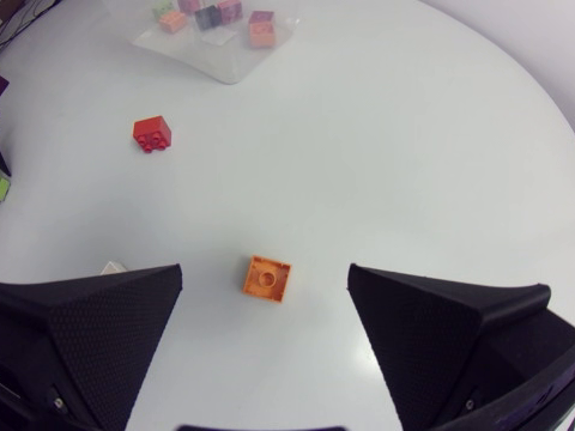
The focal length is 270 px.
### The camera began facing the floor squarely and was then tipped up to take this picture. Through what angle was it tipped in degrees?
17°

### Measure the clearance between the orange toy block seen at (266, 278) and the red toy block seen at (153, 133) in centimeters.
14.4 centimeters

